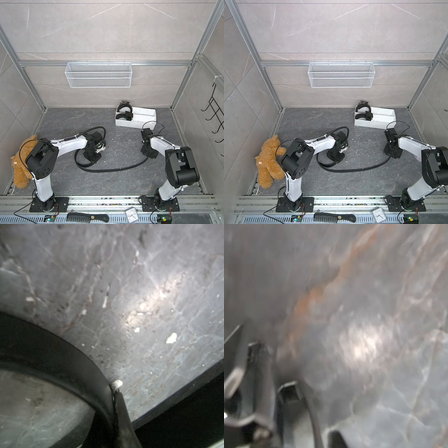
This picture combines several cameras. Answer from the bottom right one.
Let me know the depth of the buckle at 263,403. Answer: Approx. 7.6 centimetres
Let me know the depth of the surface at 372,387. Answer: Approx. 10.9 centimetres
Let me know the depth of the surface at 295,256. Answer: Approx. 8.3 centimetres
Let me know the depth of the surface at 227,328. Answer: Approx. 8.6 centimetres
